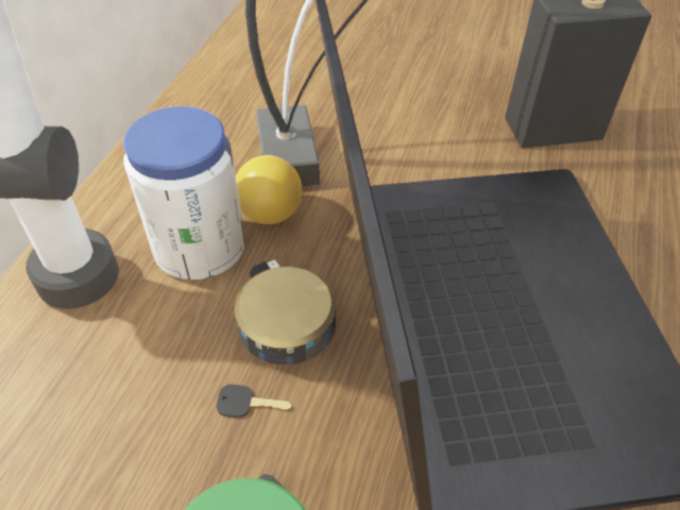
Estimate depth: the laptop at pixel column 512, row 339. Answer in metres. That's 0.545 m.
Please tell me the depth of the key at pixel column 243, row 402 as seen from the camera. Answer in metres. It's roughly 0.515 m from the lens.
What is the depth value of the spot at pixel column 2, row 247, in metres? It's roughly 0.998 m from the lens.
How long would a straight line from the jar at pixel column 186, row 190 to the laptop at pixel column 512, row 339 be, in metres? Approximately 0.296 m.
Is the ball at pixel column 268, row 189 less than 0.44 m out from the lens? no
Which is closer: the spot at pixel column 630, row 6, the jar at pixel column 186, row 190? Closer: the jar at pixel column 186, row 190
How far from the camera would you say the spot at pixel column 500, row 135 is, in metres? About 0.746 m from the camera.
Find the depth of the spot at pixel column 90, row 481. Answer in metres. The spot at pixel column 90, row 481 sits about 0.476 m away.
